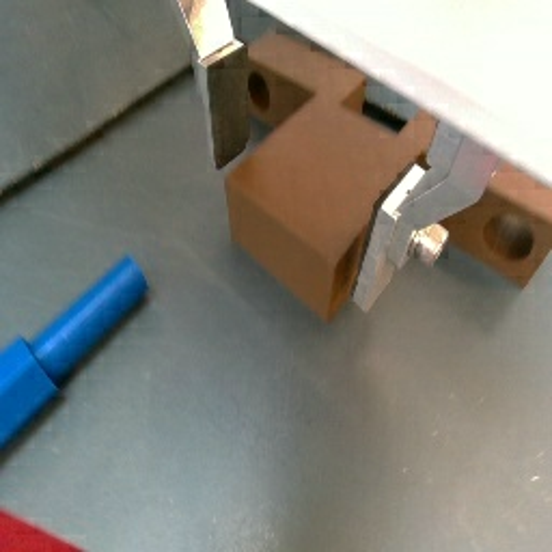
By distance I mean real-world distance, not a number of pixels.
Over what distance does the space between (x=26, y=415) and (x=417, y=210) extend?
14.4cm

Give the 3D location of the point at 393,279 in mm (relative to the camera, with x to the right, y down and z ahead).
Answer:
(58, 0, 157)

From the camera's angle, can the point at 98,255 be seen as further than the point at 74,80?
No

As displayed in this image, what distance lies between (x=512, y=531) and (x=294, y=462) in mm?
71

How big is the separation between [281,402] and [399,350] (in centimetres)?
5.2

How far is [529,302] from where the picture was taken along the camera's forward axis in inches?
5.85

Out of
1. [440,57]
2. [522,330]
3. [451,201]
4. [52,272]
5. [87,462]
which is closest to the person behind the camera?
[440,57]

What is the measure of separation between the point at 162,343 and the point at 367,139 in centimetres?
11.7

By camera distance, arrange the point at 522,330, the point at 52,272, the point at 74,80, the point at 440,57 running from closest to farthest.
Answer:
1. the point at 440,57
2. the point at 522,330
3. the point at 52,272
4. the point at 74,80

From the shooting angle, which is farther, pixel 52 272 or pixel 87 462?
pixel 52 272

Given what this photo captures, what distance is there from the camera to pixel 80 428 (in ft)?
0.416

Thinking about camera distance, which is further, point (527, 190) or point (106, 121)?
point (106, 121)

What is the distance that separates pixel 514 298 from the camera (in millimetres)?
150

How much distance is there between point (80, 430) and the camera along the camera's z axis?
126mm

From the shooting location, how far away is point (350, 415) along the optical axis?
0.415 feet

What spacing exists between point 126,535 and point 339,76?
0.190 m

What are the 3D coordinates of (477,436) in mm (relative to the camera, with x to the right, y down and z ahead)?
(75, 43, 121)

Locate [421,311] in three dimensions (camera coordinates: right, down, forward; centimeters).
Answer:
(6.7, 1.1, 14.8)

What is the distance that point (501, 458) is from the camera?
117 millimetres

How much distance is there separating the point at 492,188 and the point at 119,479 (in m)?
0.170

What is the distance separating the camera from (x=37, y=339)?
12.7 centimetres

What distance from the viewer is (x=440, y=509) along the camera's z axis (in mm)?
110

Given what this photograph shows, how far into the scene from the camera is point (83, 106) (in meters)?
0.210
